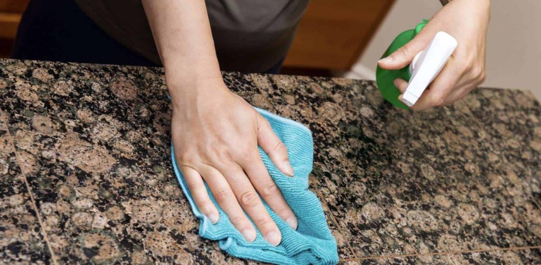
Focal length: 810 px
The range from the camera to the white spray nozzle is 83.9 cm.
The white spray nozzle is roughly 3.0 cm across.
